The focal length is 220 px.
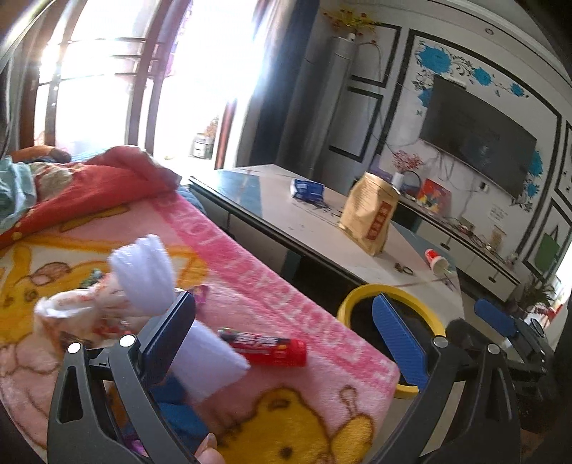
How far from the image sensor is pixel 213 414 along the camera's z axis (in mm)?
139

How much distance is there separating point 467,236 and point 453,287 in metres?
1.258

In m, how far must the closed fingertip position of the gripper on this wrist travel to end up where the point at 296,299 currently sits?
0.177

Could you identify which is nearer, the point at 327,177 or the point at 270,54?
the point at 270,54

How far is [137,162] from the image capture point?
1.291 ft

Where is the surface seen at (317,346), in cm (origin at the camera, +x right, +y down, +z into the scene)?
(3.9, 13.4, 23.8)

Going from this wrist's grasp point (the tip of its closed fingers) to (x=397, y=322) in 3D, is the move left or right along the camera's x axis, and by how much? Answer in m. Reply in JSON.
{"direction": "right", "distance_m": 0.051}

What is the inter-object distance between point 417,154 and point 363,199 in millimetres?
1623

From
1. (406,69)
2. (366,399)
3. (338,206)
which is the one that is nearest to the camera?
(366,399)

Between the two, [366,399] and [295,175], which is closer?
[366,399]

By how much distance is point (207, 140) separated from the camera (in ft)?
8.481

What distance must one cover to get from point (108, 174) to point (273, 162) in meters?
1.855

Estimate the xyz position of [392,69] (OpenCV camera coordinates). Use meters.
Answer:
(1.141, -1.758, 1.619)

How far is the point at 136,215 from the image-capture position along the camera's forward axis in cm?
35.1

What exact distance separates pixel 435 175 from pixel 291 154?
1507 millimetres

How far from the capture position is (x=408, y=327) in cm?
7.9

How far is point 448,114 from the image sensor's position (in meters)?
1.410

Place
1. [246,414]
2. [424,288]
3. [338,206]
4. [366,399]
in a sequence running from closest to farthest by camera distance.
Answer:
1. [246,414]
2. [366,399]
3. [424,288]
4. [338,206]

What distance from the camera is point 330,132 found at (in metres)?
2.073

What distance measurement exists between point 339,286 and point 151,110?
5.274 feet

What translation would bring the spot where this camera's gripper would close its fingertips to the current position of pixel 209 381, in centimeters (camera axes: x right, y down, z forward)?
(-6.2, 8.6, 1.4)

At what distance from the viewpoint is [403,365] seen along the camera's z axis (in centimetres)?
7.0

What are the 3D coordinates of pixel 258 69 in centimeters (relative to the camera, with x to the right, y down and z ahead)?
(-20.7, -130.0, 135.5)

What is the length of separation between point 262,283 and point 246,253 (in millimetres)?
69

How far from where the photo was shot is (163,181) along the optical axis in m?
0.426

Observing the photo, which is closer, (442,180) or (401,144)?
(442,180)

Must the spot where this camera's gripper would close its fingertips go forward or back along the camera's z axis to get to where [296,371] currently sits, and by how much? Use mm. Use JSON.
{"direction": "forward", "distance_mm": 73}
